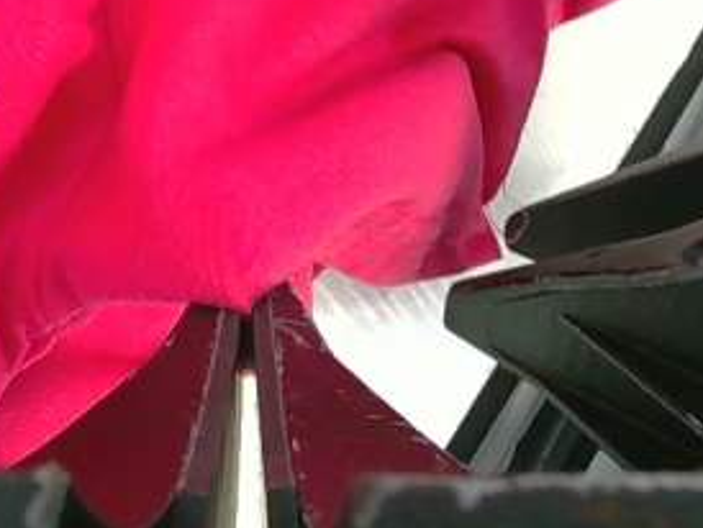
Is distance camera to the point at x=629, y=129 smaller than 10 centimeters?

Nope.

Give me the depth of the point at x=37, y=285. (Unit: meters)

0.173 meters.

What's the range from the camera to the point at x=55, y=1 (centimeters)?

Depth: 17.4 centimeters.

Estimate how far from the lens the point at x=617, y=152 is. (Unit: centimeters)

It's 32.8 centimeters away.

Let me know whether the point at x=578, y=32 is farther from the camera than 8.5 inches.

Yep.

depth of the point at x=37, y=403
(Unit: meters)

It's roughly 0.184 meters from the lens.

